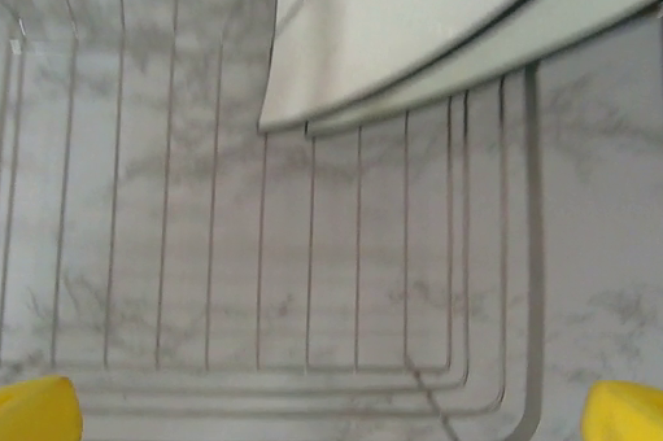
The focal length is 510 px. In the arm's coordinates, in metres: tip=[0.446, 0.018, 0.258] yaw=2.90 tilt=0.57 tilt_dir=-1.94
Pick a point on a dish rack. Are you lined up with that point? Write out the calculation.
Dish rack: pixel (238, 291)
Spot straight below the gripper: (301, 313)
Offset right in the picture ≈ -0.042 m
Offset up in the picture ≈ 0.014 m
Picture right, in the arm's axes = (cos(yaw), sin(yaw)) = (cos(2.90), sin(2.90)) = (-0.971, 0.239)
Picture up, in the arm's axes = (-sin(yaw), cos(yaw)) = (-0.239, -0.971)
Move = offset right × picture right + offset up × picture up = -0.042 × (-0.971, 0.239) + 0.014 × (-0.239, -0.971) = (0.037, -0.024) m
Target = tip + move = (0.446, 0.018) + (0.037, -0.024) = (0.483, -0.006) m
Length of the move = √(0.037² + (-0.024)²) = 0.044 m
Lined up (within 0.02 m)? 0.044 ≥ 0.02, so no
